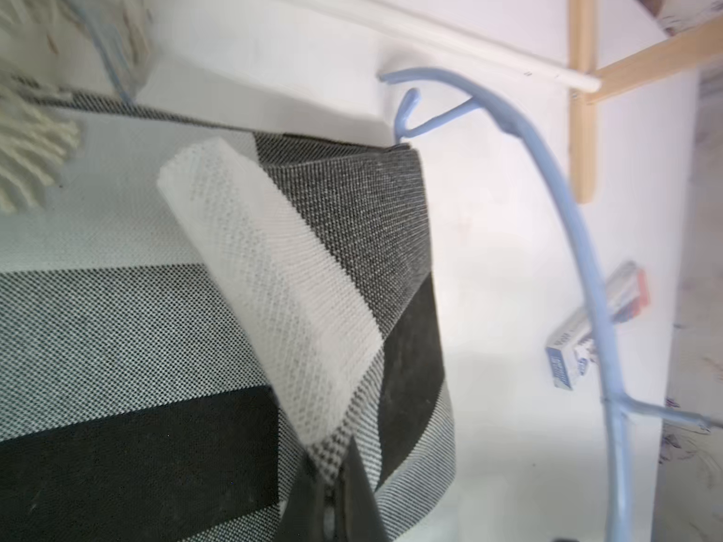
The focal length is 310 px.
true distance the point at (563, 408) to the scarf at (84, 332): 43.6 cm
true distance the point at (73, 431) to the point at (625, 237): 55.7 cm
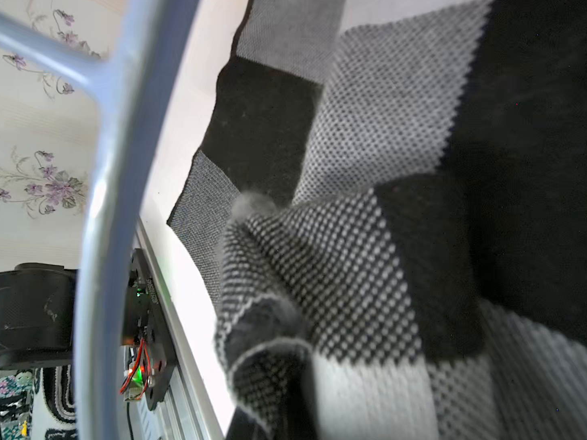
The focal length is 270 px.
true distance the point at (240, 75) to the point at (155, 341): 24.5 cm
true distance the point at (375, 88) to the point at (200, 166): 16.1 cm
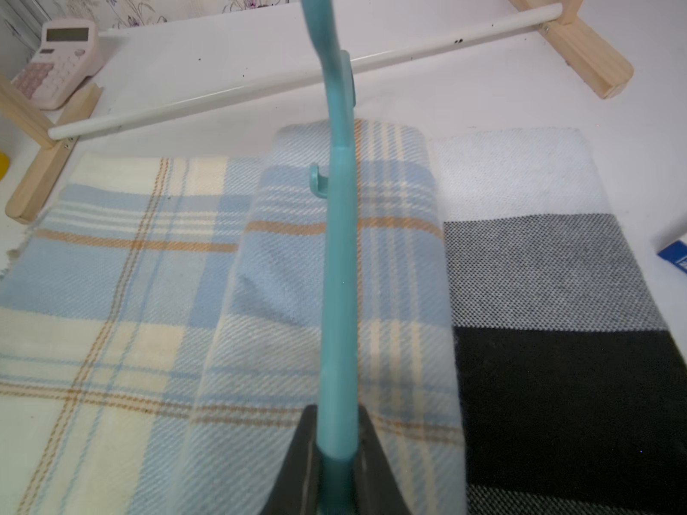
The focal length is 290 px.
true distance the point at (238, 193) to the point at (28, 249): 16.1 cm
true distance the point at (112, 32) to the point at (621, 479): 79.4 cm
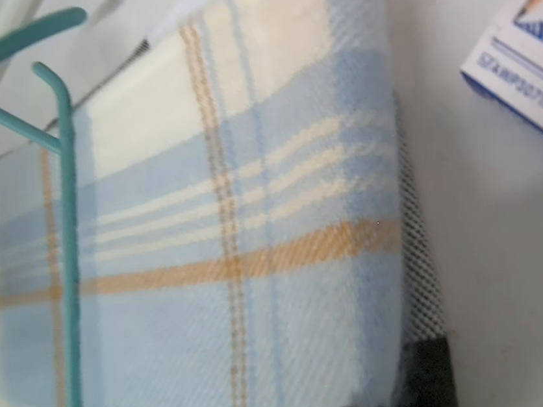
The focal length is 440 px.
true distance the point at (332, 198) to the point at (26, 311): 22.3 cm
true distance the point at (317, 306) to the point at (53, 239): 17.7 cm
